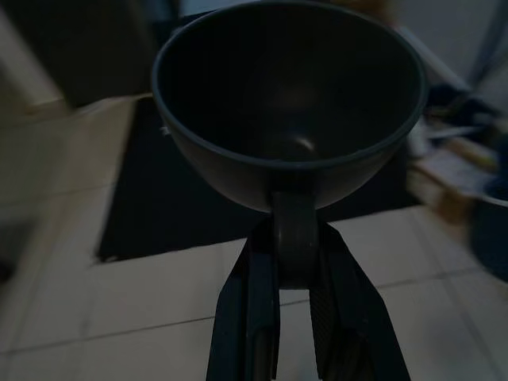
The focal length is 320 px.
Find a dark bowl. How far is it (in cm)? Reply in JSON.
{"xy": [290, 97], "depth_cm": 16.0}
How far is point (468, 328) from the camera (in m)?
0.666
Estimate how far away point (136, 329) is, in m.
0.778
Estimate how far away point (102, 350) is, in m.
0.763
